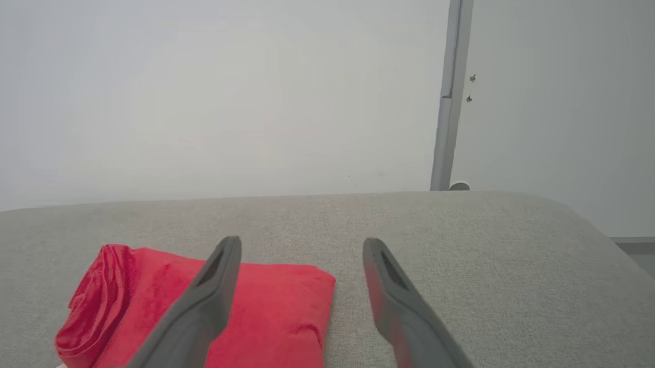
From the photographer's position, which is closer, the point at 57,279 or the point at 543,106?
the point at 57,279

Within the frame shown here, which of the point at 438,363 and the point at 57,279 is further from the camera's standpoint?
the point at 57,279

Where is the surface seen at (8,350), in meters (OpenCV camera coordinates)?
(-0.290, 0.152, 0.239)

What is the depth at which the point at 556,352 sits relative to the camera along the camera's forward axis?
0.784 feet

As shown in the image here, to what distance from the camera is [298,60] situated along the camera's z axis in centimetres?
55.3

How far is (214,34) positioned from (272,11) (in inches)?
4.36

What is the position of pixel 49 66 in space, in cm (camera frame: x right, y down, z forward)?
(-54.5, -23.5, 54.9)

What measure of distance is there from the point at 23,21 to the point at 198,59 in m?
0.340

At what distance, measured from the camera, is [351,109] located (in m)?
0.595

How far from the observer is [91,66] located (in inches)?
21.71

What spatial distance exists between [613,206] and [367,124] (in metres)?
0.588

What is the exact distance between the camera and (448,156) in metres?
0.647

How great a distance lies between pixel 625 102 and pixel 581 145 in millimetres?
100

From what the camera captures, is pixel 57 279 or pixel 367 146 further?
pixel 367 146

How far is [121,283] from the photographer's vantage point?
9.19 inches

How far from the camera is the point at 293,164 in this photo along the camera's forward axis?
2.136ft

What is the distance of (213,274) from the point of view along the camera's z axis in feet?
0.278

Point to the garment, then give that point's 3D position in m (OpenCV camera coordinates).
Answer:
(267, 325), at (-0.044, 0.104, 0.220)
